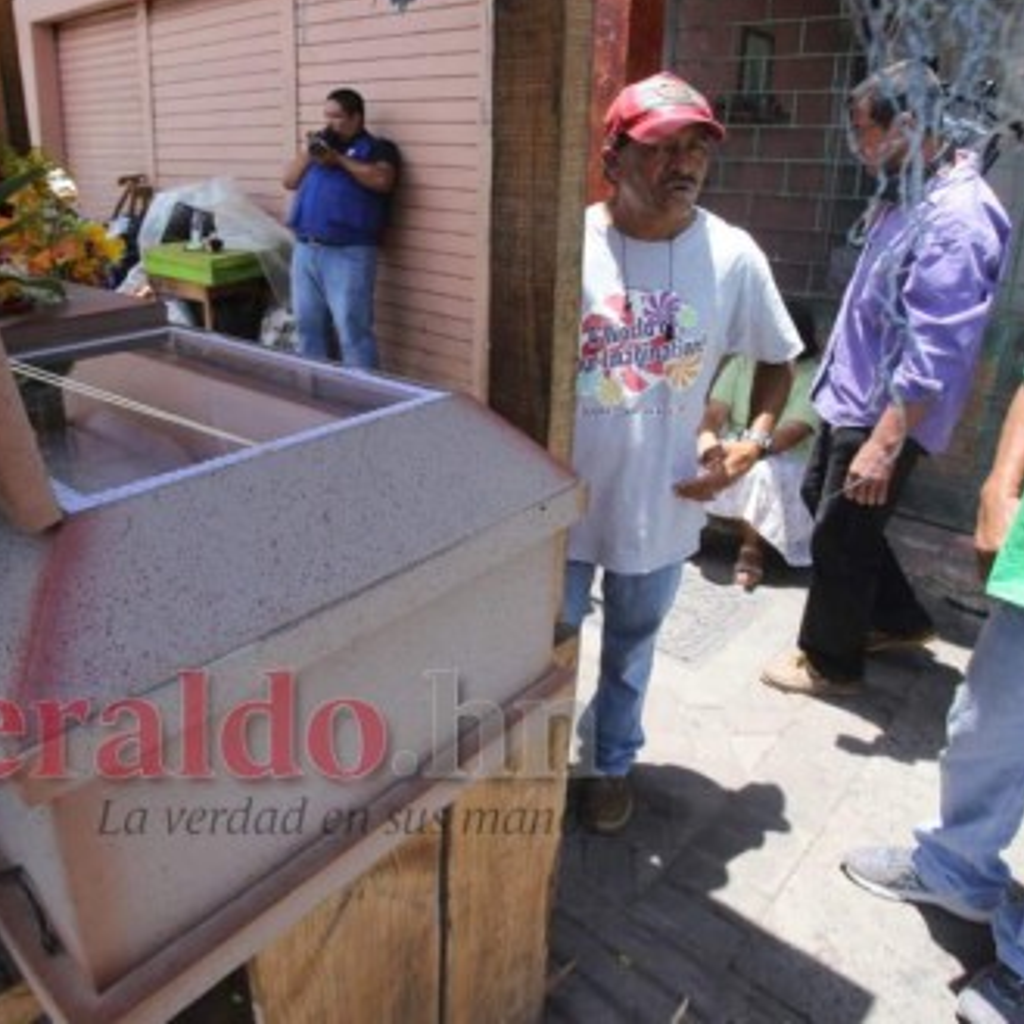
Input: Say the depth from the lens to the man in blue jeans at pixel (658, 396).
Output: 8.1 feet
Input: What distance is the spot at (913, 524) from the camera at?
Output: 12.8 feet
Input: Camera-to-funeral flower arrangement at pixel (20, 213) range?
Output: 7.7 feet
